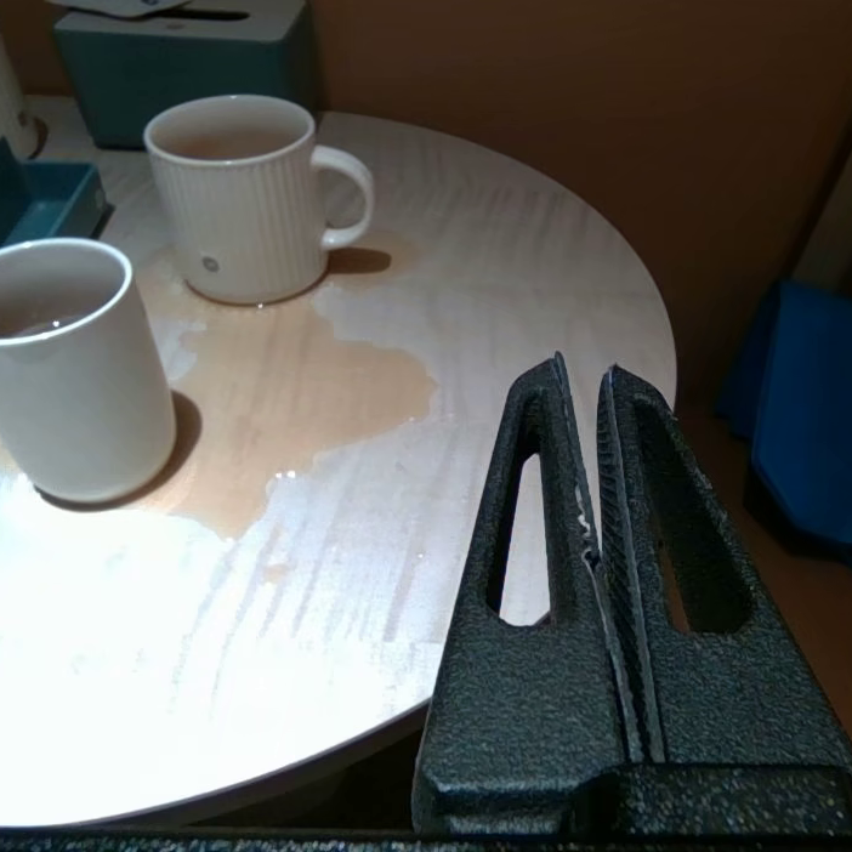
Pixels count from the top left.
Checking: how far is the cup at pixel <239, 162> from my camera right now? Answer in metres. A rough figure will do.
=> Roughly 0.41 m from the viewpoint.
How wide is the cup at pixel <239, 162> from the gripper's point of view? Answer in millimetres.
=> 112 mm wide.
